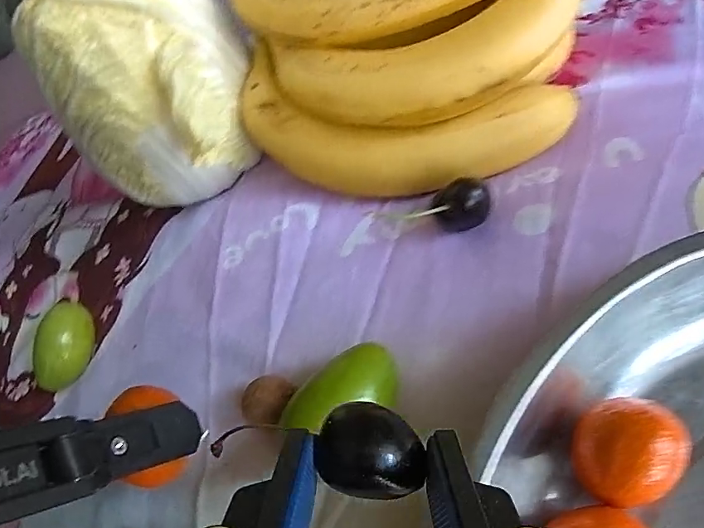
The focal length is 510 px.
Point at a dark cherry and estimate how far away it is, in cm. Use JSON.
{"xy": [366, 452], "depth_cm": 11.3}
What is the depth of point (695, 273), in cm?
14.7
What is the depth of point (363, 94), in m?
0.208
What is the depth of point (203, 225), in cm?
28.0
